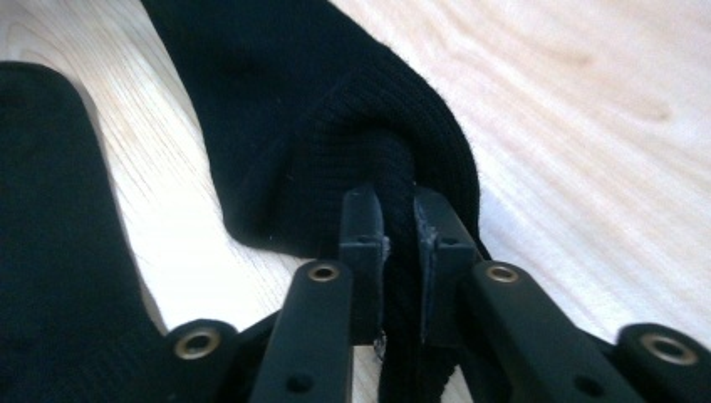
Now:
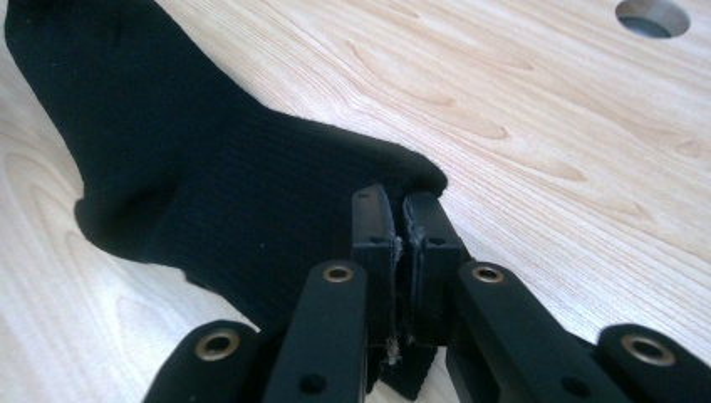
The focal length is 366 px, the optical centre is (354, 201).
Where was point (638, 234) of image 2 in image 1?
out of view
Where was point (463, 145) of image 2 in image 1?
[603, 120]
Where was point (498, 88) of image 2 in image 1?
[663, 48]
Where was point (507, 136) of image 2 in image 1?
[671, 117]
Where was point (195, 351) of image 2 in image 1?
on the gripper
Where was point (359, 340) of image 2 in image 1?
on the gripper
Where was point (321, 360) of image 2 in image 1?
on the gripper
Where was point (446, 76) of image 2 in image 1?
[586, 24]
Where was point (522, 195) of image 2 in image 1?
[689, 204]
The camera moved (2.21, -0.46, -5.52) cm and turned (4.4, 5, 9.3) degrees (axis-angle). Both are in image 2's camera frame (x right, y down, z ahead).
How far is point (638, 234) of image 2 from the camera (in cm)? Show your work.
Same point in image 1: out of view, so can't triangulate
Depth ≈ 19.4 cm
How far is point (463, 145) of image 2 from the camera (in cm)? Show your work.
Same point in image 1: (603, 120)
Lens distortion: small
Without the rotation = (603, 120) rotated by (-4.4, -5, -9.3) degrees = (542, 118)
Shift in x = 542 - 463 = 79 px
Pixels from centre = 542 - 354 = 188 px
Depth = (focal length × move right - pixels from centre × move ahead) / shift = (366 × 2.21 - 188 × (-5.52)) / 79 = (808.86 - (-1037.76)) / 79 = 1846.62 / 79 = 23.4 cm
